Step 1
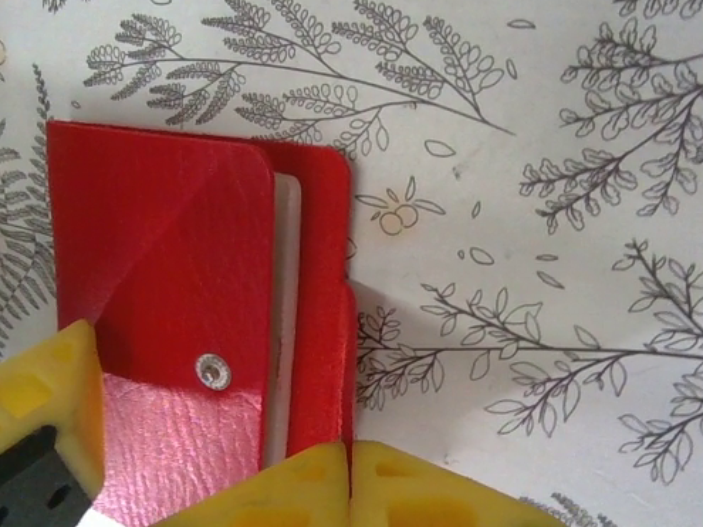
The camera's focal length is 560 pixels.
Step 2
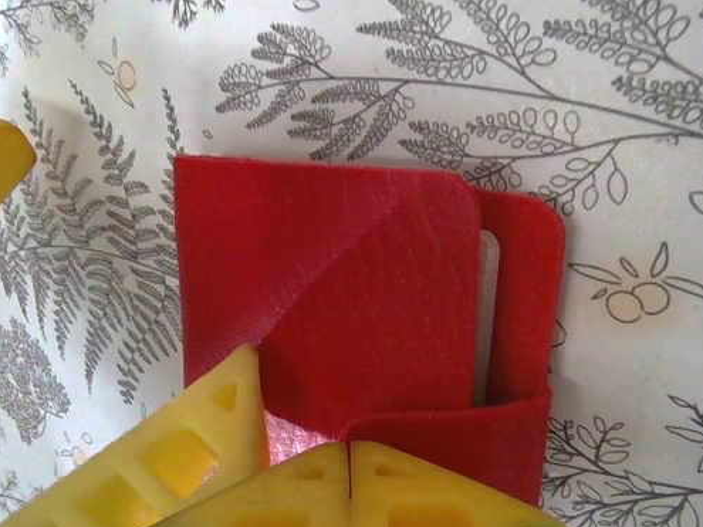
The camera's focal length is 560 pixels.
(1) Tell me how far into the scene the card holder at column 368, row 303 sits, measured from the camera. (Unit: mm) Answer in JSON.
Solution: {"answer_mm": 96}
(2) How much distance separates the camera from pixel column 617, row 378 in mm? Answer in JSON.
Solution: {"answer_mm": 87}
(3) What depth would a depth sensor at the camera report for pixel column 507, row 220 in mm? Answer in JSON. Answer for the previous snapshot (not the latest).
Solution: {"answer_mm": 111}
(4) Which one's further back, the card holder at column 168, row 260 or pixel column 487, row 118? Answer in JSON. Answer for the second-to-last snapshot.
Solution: {"answer": "card holder at column 168, row 260"}
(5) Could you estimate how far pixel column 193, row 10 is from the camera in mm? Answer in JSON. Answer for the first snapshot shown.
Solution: {"answer_mm": 129}
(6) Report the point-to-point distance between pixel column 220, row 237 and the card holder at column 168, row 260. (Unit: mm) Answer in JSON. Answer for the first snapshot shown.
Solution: {"answer_mm": 17}
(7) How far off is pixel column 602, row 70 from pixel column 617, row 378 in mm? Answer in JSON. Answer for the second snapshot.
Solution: {"answer_mm": 47}
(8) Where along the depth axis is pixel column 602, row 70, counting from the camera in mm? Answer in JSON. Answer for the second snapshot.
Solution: {"answer_mm": 79}
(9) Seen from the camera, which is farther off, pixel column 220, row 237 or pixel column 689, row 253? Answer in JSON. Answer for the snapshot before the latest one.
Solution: {"answer": "pixel column 220, row 237"}
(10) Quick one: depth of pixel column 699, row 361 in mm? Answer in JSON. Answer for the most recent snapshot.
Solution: {"answer_mm": 80}
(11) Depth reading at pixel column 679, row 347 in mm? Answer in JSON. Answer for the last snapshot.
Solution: {"answer_mm": 81}
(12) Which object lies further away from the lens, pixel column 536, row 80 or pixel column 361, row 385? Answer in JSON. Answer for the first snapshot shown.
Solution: {"answer": "pixel column 361, row 385"}
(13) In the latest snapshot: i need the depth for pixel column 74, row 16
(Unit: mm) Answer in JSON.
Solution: {"answer_mm": 151}
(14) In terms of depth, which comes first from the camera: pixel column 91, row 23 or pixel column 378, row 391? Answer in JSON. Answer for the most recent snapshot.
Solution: {"answer": "pixel column 378, row 391"}
